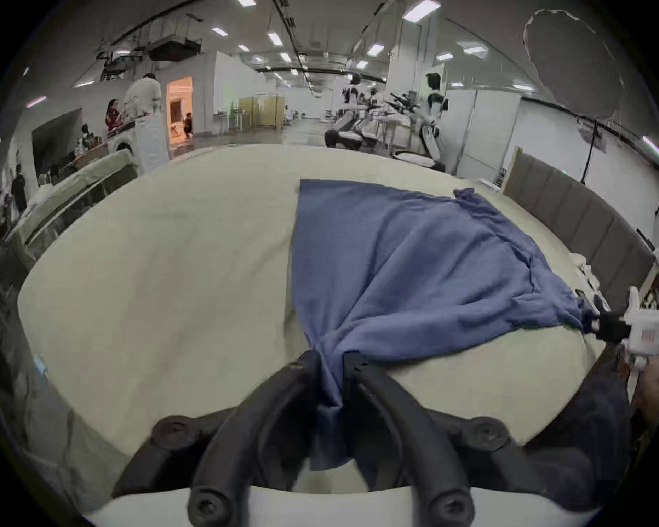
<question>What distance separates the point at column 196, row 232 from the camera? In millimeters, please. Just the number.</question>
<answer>256</answer>
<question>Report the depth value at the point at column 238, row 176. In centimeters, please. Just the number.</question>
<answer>46.3</answer>
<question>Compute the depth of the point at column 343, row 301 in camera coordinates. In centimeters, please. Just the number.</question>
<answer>18.5</answer>
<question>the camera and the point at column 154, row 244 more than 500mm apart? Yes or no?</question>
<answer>no</answer>
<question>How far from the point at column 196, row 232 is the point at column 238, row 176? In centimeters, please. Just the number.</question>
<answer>28.0</answer>
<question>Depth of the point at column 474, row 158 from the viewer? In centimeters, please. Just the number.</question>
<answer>233.1</answer>
